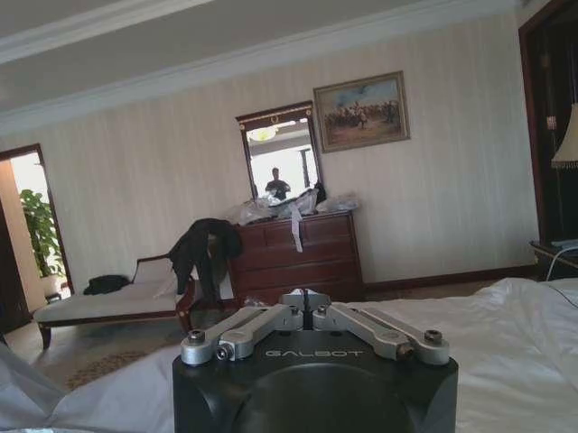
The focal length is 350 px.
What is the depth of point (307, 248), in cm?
303.5
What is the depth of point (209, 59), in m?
3.449
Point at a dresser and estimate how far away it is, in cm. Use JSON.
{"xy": [269, 268], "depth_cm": 313.3}
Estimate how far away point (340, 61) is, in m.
3.256
